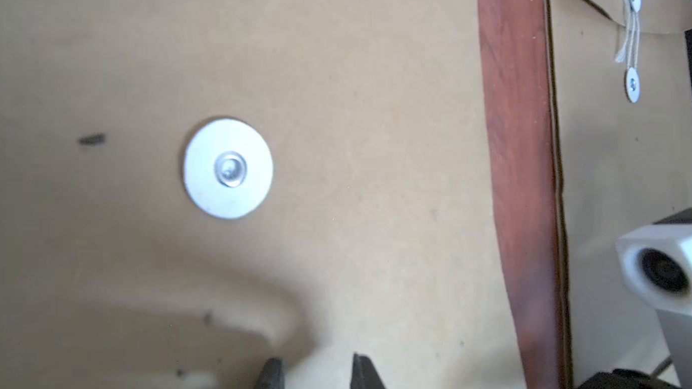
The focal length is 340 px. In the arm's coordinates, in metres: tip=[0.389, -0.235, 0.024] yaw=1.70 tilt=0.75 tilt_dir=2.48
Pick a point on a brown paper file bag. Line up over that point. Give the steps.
Brown paper file bag: pixel (628, 171)
Going straight down, the gripper lands at: (310, 360)
Error right in the picture ≈ 0.260 m
Error up in the picture ≈ 0.058 m
Picture right, in the arm's axes = (cos(yaw), sin(yaw)) = (cos(1.70), sin(1.70)) = (-0.129, 0.992)
Picture up, in the arm's axes = (-sin(yaw), cos(yaw)) = (-0.992, -0.129)
Move = error right * picture right + error up * picture up = 0.260 * (-0.129, 0.992) + 0.058 * (-0.992, -0.129) = (-0.091, 0.250) m
Target = tip + move = (0.389, -0.235) + (-0.091, 0.250) = (0.298, 0.015) m
Length of the move = sqrt((-0.091)^2 + 0.250^2) = 0.266 m
Lined up already (within 0.02 m)? 0.266 >= 0.02, so no
